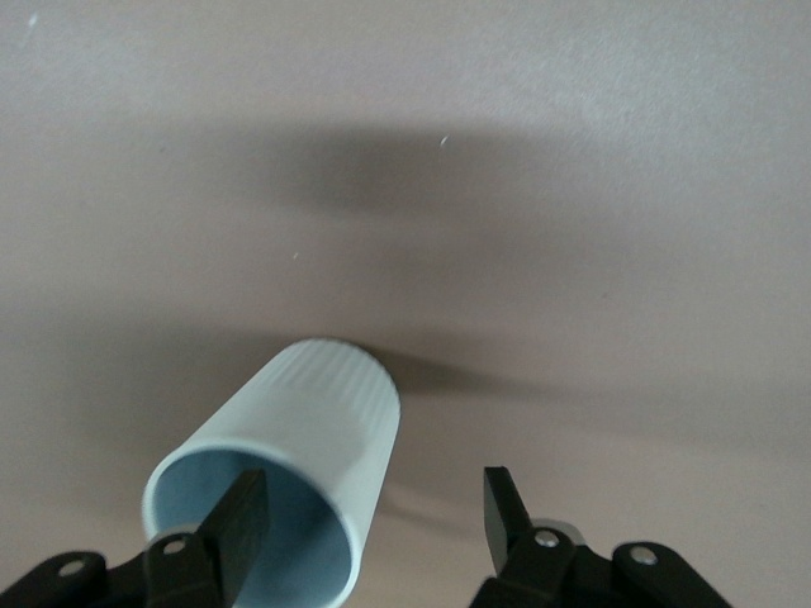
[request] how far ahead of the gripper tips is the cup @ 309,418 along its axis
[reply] Looks like 17mm.
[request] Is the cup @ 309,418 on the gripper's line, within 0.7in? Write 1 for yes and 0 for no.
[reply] 0
